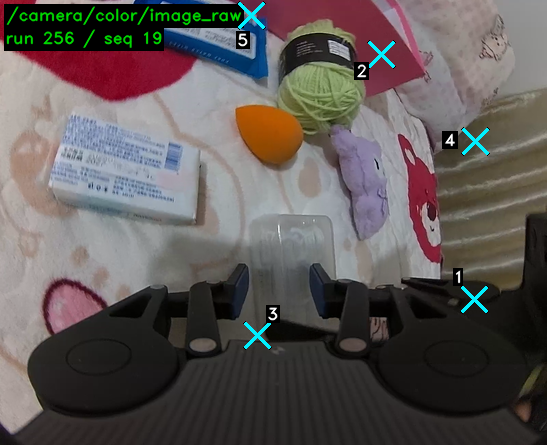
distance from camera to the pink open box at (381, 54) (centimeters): 23
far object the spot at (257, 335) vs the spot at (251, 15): spot at (251, 15)
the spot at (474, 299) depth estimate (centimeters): 12
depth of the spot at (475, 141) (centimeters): 68
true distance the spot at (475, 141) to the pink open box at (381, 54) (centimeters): 74
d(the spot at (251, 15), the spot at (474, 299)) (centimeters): 29
